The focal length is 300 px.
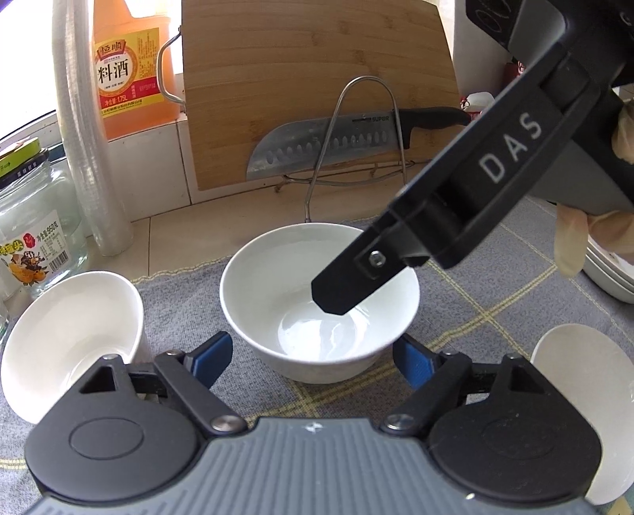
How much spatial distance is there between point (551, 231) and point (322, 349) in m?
0.357

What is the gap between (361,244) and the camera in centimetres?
9.1

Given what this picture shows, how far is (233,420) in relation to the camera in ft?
0.196

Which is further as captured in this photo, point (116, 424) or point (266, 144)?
point (266, 144)

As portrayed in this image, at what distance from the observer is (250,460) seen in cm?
4.5

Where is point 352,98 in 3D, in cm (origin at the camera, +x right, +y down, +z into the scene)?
(4.0, -16.9, 26.5)

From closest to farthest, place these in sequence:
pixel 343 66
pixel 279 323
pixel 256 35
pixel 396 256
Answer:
pixel 396 256 < pixel 279 323 < pixel 256 35 < pixel 343 66

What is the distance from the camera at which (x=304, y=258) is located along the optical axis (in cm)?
19.8

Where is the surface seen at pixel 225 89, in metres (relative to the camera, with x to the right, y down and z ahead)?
(-0.079, -0.158, 0.223)

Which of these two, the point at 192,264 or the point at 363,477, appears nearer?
the point at 363,477

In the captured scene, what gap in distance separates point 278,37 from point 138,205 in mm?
245

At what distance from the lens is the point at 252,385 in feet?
0.521

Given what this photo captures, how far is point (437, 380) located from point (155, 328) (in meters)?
0.184

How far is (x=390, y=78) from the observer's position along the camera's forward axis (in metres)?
0.282

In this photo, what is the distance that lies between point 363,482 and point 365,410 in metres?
0.118

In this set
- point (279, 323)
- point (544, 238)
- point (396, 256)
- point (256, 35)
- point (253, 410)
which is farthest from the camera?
point (544, 238)

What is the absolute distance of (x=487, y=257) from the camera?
0.256m

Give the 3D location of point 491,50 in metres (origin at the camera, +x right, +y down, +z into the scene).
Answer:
(0.334, -0.405, 0.368)

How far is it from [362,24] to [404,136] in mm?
147

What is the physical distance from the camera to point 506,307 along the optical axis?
20.5cm

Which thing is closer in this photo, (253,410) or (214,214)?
(253,410)

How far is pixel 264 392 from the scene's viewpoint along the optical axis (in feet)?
0.510

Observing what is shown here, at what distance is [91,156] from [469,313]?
1.155 ft
